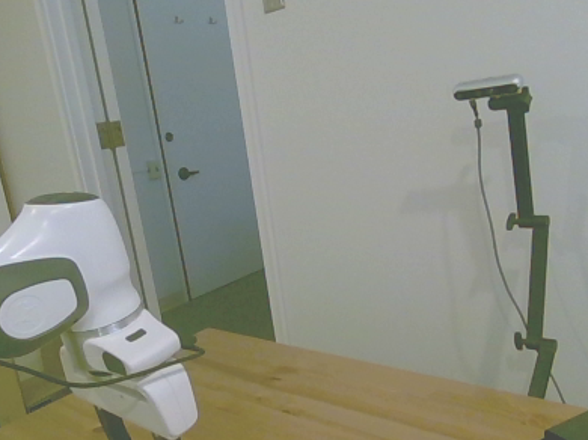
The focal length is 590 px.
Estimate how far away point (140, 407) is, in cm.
62.0
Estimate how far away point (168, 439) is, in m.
0.643
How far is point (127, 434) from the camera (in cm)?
72.3
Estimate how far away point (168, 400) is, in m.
0.590
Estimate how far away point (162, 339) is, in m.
0.600
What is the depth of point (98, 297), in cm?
58.4
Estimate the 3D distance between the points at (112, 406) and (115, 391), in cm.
2.9
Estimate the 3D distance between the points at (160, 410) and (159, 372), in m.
0.037
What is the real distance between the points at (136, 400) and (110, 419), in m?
0.106
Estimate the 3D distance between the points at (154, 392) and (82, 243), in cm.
16.0
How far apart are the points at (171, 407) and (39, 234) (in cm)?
20.9
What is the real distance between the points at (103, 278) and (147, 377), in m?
0.107
